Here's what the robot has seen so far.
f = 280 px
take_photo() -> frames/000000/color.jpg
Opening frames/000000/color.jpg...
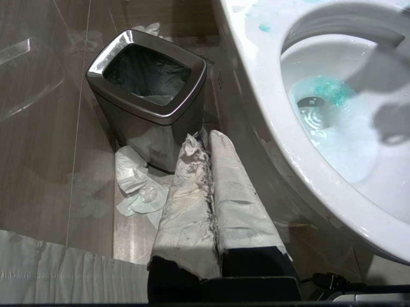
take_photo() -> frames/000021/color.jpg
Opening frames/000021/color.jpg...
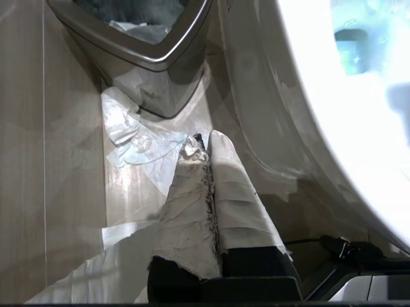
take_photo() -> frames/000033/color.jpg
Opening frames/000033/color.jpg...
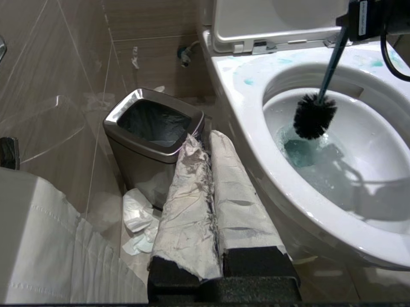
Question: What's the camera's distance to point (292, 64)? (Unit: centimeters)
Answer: 63.1 centimetres

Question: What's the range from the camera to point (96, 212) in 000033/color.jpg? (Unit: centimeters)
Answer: 63.6 centimetres

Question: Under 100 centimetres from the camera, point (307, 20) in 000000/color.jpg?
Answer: yes

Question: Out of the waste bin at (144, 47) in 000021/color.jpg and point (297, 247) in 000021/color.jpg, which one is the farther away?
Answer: point (297, 247) in 000021/color.jpg

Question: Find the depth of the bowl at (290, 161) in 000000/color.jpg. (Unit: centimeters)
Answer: 37.3 centimetres

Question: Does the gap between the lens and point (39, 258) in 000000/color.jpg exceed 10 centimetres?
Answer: yes

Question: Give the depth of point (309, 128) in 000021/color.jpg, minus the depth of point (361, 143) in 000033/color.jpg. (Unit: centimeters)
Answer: -36.8 centimetres

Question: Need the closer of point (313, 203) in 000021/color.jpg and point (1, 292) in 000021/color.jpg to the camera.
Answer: point (1, 292) in 000021/color.jpg

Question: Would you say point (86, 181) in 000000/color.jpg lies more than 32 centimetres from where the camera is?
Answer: yes

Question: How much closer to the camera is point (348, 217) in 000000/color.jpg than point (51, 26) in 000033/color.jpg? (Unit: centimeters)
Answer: 13.2 centimetres

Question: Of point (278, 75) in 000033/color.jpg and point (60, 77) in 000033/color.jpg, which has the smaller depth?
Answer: point (60, 77) in 000033/color.jpg

